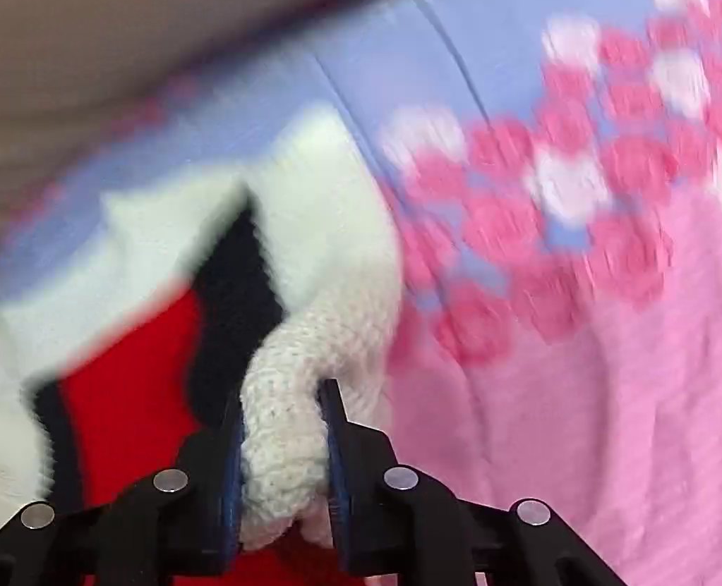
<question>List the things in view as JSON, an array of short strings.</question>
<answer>["black gripper jaws", "knitted item in white, red and black", "pink and blue floral fabric"]</answer>
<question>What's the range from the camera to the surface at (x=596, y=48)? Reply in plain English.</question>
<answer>I'd say 20.5 cm.</answer>
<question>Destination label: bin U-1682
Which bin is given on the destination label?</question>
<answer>The destination label gives bin U-1682.</answer>
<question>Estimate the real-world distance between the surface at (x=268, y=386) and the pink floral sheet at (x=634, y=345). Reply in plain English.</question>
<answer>Around 13.6 cm.</answer>
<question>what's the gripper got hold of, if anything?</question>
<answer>white knitted fabric</answer>
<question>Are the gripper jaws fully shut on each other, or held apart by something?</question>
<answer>The jaws are held apart by material pinched between them.</answer>
